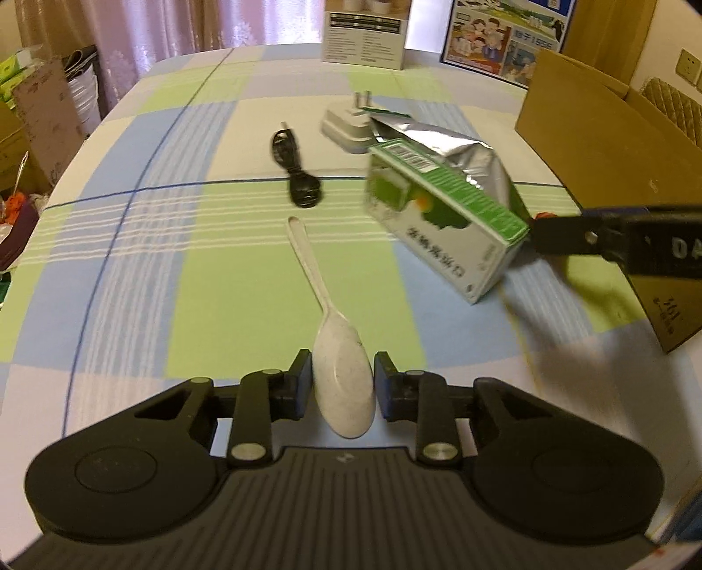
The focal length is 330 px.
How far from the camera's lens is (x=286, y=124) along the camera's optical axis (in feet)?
1.028

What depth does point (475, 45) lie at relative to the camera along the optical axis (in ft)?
1.485

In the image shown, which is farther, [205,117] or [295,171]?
[205,117]

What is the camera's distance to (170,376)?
0.523 feet

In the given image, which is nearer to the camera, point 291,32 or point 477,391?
point 477,391

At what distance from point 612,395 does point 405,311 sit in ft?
0.545

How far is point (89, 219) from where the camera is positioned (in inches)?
8.80

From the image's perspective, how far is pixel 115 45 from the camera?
84.5cm

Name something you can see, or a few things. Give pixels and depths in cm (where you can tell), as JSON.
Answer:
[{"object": "spoon", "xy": [327, 316], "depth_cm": 18.2}, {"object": "white charger plug", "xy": [346, 125], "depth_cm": 27.6}, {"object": "checked tablecloth", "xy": [131, 272], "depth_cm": 19.8}, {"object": "black cable", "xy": [296, 171]}, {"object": "cardboard box", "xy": [614, 145]}]

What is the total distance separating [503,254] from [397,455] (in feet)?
0.454

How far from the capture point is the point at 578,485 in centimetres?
4.2

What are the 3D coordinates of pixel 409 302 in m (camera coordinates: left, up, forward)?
(-0.039, -0.012, 0.200)

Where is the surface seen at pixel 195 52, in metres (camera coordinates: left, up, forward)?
(0.622, 0.951, 1.009)

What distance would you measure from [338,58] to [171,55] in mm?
1076

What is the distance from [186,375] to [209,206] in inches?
5.38

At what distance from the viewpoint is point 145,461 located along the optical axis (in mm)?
50

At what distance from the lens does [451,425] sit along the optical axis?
0.071 m

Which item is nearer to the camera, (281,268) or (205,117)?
(281,268)
